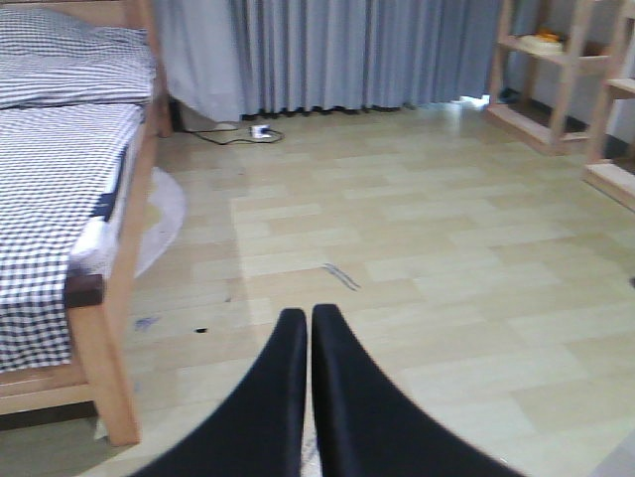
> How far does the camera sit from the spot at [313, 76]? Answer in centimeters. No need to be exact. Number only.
309
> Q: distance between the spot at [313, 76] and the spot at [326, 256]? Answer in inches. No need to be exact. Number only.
65
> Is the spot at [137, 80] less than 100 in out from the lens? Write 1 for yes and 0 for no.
1
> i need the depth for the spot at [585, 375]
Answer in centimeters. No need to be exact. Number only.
132
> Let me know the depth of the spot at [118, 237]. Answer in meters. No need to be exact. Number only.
1.13
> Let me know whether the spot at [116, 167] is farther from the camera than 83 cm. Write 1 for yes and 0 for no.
1
